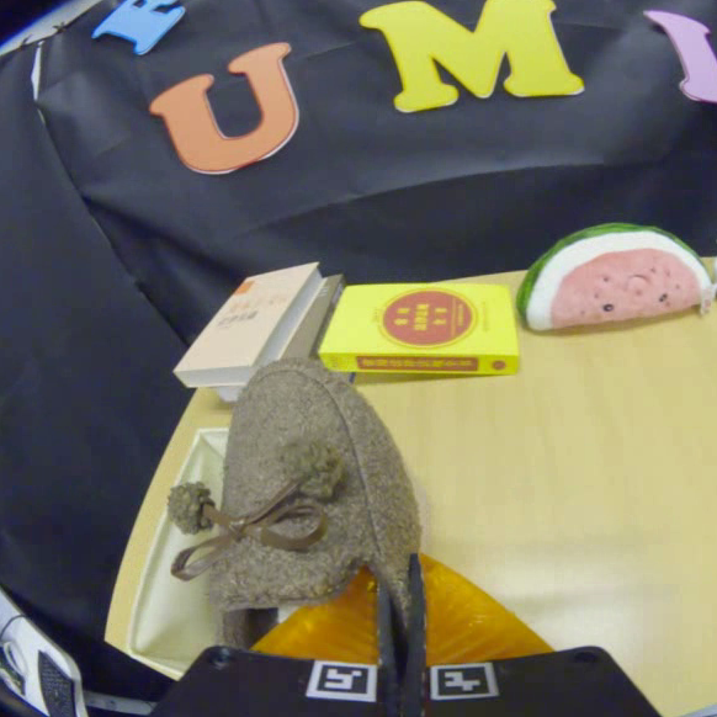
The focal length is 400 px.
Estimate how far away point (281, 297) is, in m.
0.609
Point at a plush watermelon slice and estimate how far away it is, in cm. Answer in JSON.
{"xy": [614, 279], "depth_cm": 48.5}
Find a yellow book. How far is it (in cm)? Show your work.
Pixel: (425, 328)
Edge pixels: (329, 328), (516, 328)
Size in pixels = 516 - 329 = 187 px
Actual size ≈ 26.5 cm
Depth = focal length * actual size / size in pixels = 400 * 26.5 / 187 = 56.7 cm
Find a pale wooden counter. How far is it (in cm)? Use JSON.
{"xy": [665, 488], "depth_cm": 34.7}
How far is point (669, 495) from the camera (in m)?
0.340
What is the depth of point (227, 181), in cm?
68.2
